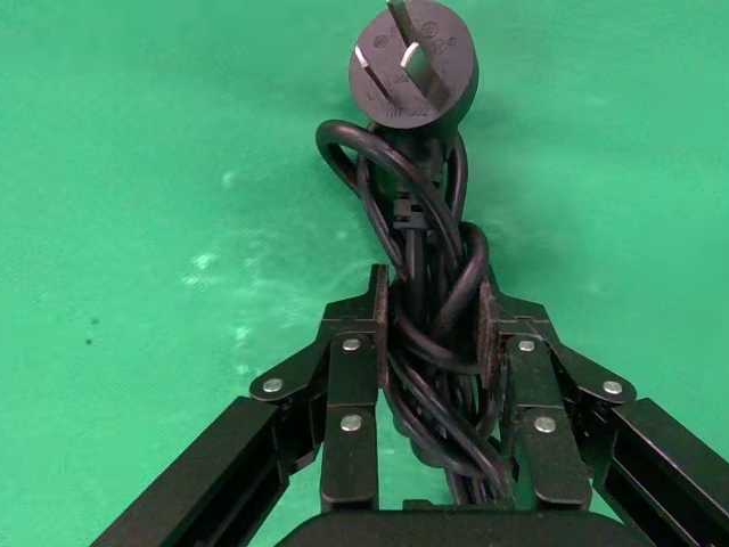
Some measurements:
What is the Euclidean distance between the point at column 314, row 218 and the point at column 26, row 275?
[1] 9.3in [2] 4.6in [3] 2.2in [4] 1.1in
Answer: [2] 4.6in
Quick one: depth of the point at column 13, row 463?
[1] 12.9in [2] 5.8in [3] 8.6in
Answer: [3] 8.6in
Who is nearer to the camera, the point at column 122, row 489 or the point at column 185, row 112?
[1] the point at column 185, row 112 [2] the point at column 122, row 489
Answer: [1] the point at column 185, row 112
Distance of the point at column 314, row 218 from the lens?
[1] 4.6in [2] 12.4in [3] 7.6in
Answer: [3] 7.6in
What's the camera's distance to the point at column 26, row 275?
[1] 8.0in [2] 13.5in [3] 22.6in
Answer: [1] 8.0in
